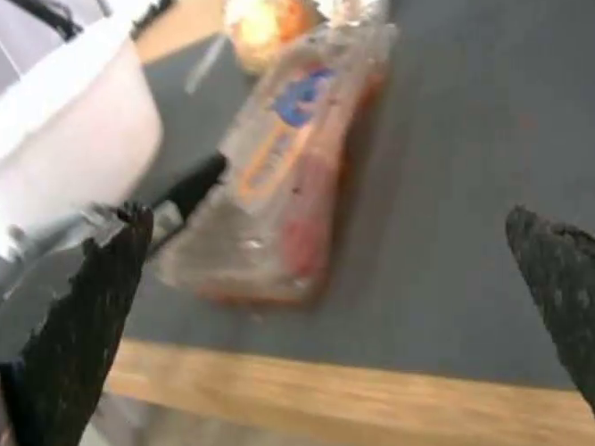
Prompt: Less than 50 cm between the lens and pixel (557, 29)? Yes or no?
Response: yes

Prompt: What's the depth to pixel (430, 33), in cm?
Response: 35.0

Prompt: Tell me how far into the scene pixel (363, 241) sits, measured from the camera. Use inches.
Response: 9.8

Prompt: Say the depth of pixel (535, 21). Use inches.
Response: 11.7

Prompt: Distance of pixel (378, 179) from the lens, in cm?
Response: 27.4

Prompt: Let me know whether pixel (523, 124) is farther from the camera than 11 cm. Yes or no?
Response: yes

